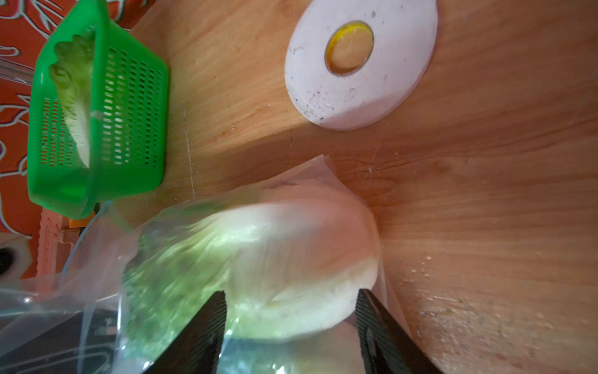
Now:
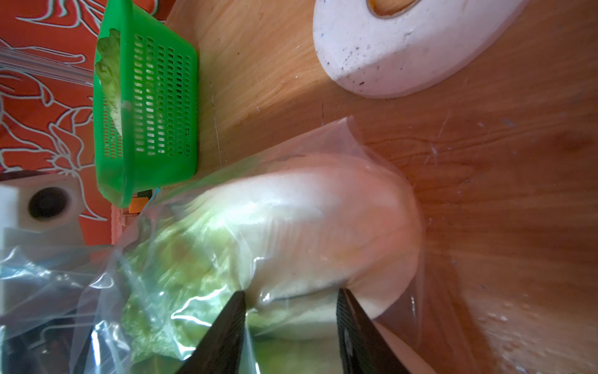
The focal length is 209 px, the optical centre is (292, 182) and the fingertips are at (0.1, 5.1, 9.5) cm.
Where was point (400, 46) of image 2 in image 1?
[347, 96]
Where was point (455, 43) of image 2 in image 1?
[380, 101]
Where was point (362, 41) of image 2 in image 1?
[321, 88]
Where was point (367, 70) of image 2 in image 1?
[325, 109]
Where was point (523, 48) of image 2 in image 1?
[416, 110]
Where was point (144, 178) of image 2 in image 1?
[108, 188]
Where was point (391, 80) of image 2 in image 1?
[342, 119]
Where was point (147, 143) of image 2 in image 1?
[114, 152]
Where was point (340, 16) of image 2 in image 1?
[306, 66]
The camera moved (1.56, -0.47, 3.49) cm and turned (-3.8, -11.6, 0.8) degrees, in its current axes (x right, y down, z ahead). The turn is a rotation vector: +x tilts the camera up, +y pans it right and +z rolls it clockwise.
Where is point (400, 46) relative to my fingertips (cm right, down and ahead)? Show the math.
In image 1: (347, 96)
Lens distortion: small
Corrected for the turn = (347, 96) rotated by (3.8, 11.6, -0.8) degrees = (397, 70)
Disparity in y = 70 − 46 = 24 px
Pixels from centre = 70 − 182 = -112 px
Depth = (focal length × move down − pixels from centre × move ahead) / disparity = (209 × (-0.47) − (-112) × 3.49) / 24 = (-98.23 − (-390.88)) / 24 = 292.65 / 24 = 12.2 cm
Right of the camera ≈ 6.3 cm
Down from the camera ≈ -7.4 cm
From the fingertips = (right, down, depth) − fingertips = (6.3, -7.4, 12.2) − (0.1, 5.1, 9.5) = (6.2, -12.5, 2.7) cm
Would the fingertips close on that exact spot? no
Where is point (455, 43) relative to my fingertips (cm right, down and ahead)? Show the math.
In image 1: (380, 101)
Lens distortion: small
Corrected for the turn = (380, 101) rotated by (3.8, 11.6, -0.8) degrees = (438, 72)
Disparity in y = 72 − 43 = 29 px
Pixels from centre = 72 − 182 = -110 px
Depth = (focal length × move down − pixels from centre × move ahead) / disparity = (209 × (-0.47) − (-110) × 3.49) / 29 = (-98.23 − (-383.9)) / 29 = 285.67 / 29 = 9.9 cm
Right of the camera ≈ 7.7 cm
Down from the camera ≈ -6.1 cm
From the fingertips = (right, down, depth) − fingertips = (7.7, -6.1, 9.9) − (0.1, 5.1, 9.5) = (7.6, -11.2, 0.4) cm
Would the fingertips close on that exact spot? no
